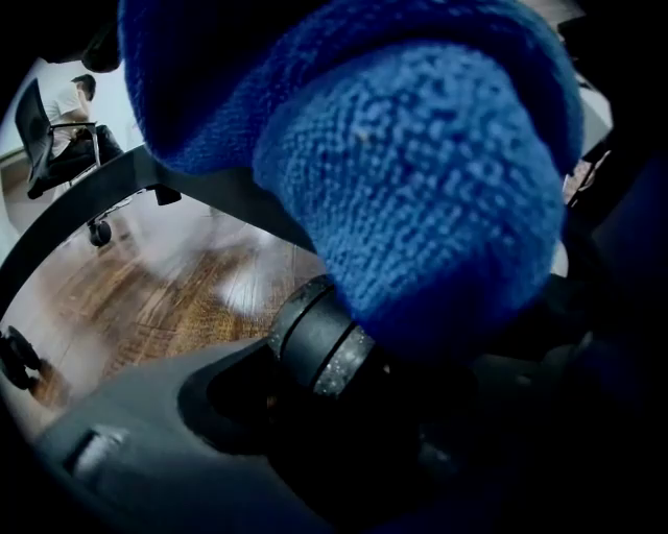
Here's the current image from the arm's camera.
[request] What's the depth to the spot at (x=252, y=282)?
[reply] around 16 centimeters
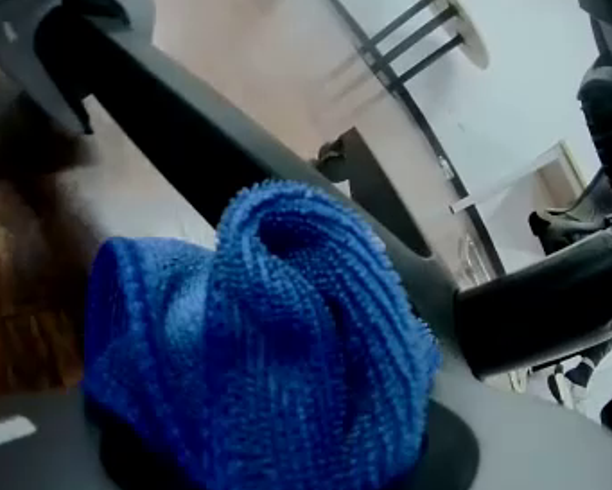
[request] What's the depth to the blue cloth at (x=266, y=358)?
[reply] around 6 centimeters
